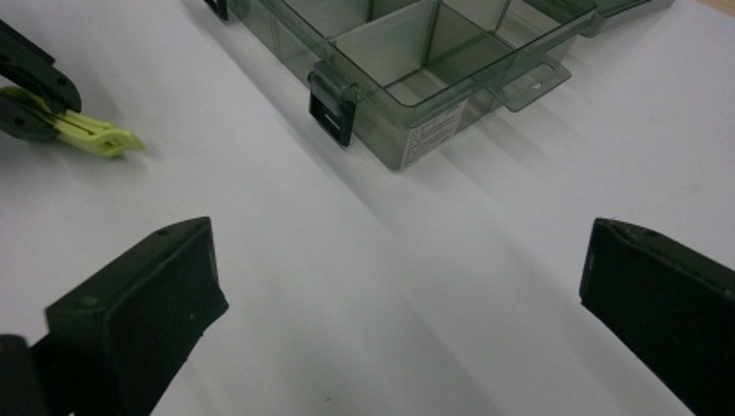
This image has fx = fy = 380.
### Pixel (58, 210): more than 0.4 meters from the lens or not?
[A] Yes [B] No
B

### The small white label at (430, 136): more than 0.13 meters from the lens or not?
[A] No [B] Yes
B

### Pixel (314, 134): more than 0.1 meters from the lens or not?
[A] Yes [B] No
A

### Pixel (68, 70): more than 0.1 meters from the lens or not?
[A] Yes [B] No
A

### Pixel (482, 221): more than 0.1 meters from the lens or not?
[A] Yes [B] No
A

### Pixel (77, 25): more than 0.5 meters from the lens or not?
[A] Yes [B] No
B

